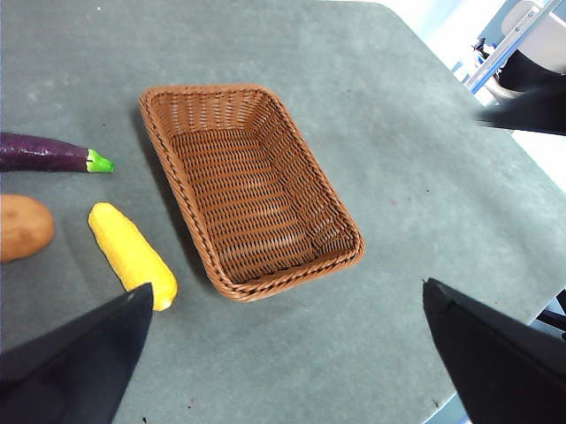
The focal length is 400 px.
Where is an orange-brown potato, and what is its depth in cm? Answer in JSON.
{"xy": [22, 228], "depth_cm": 35.9}
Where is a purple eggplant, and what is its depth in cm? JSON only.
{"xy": [44, 153], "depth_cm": 43.3}
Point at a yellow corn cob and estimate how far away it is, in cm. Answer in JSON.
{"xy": [131, 254], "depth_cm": 39.0}
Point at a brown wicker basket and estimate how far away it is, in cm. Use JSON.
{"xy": [248, 177], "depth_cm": 54.8}
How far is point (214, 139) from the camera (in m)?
0.565
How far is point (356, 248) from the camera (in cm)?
46.8
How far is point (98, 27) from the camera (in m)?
0.615
